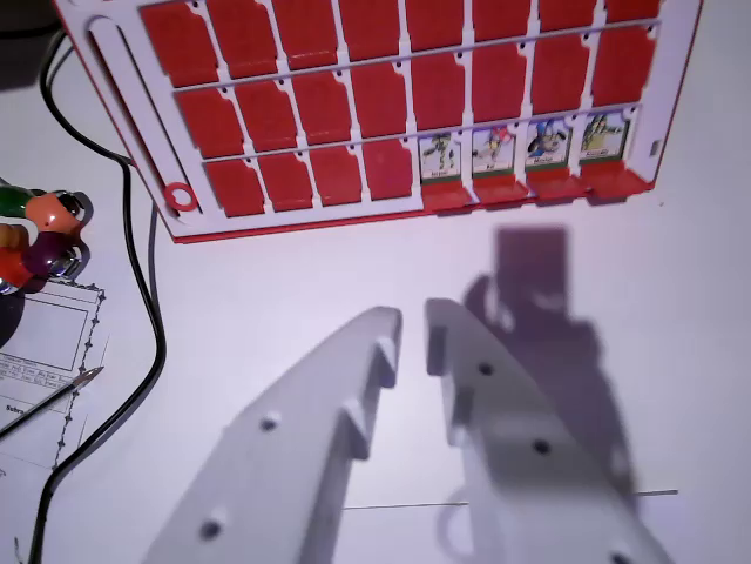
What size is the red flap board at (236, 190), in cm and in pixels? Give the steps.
Physical span ≈ 3.4 cm
Edge pixels: (229, 161), (242, 215)
Span in pixels = √((242 - 229)² + (215 - 161)²) = 56 px
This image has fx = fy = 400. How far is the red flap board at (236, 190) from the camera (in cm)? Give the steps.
Depth = focal length × physical span / span in pixels = 400 × 3.4 / 56 = 24.3 cm
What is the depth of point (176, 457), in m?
0.26
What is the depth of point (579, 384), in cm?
24.3
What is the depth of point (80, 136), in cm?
29.8
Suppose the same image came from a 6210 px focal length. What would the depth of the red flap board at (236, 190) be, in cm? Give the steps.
Depth = focal length × physical span / span in pixels = 6210 × 3.4 / 56 = 377.0 cm
